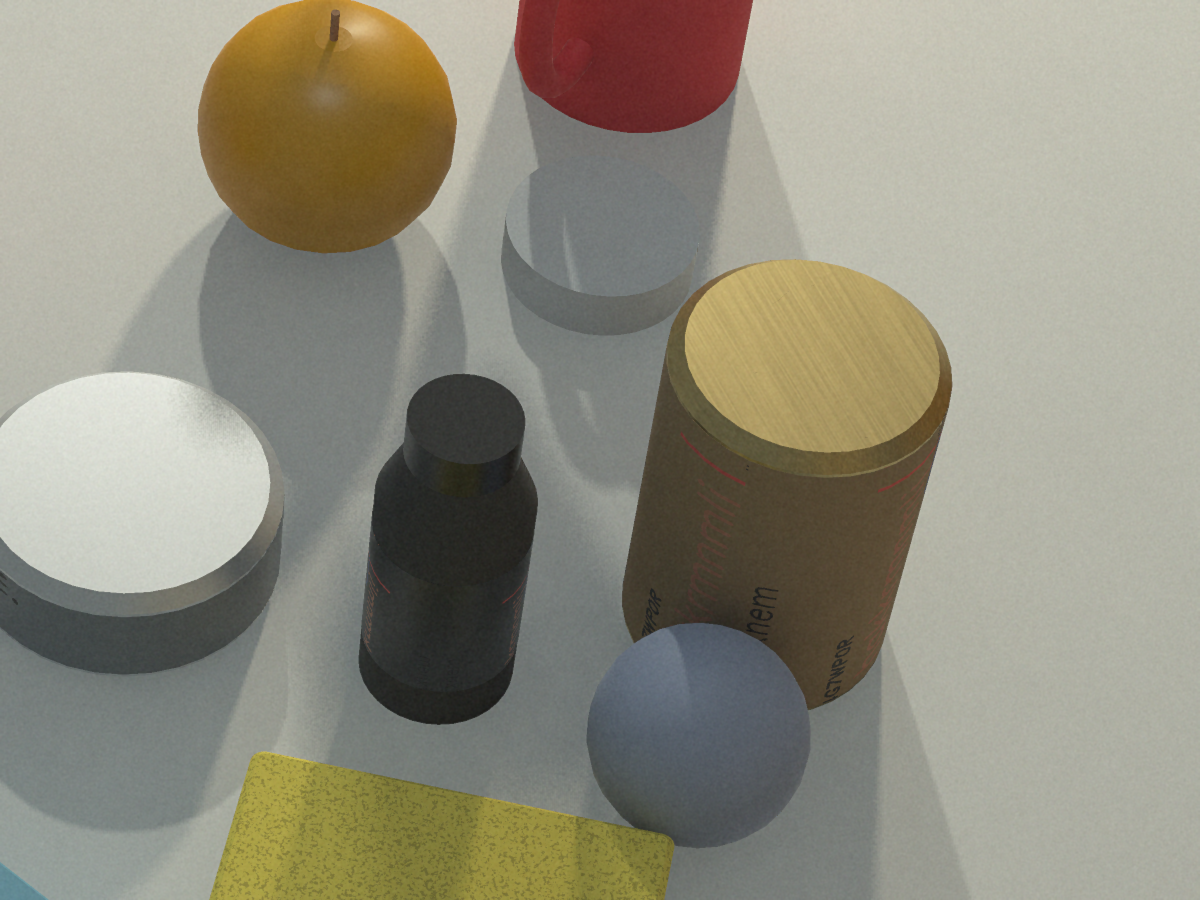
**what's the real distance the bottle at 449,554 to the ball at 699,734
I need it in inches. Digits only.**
3.1

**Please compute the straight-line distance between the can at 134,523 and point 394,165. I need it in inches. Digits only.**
5.6

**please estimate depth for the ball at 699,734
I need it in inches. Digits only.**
35.6

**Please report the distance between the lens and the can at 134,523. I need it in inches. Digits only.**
37.4

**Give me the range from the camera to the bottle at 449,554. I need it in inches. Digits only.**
35.7

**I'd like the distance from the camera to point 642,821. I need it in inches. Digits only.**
36.2

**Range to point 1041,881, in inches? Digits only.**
37.4

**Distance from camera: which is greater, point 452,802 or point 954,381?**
point 954,381

